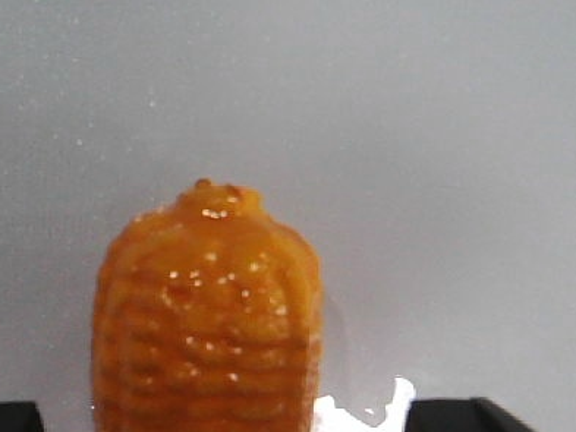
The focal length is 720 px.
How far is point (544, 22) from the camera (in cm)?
15.6
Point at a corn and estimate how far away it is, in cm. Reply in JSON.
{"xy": [205, 352], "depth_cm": 11.8}
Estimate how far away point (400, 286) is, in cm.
16.3
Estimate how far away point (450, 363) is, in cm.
16.5
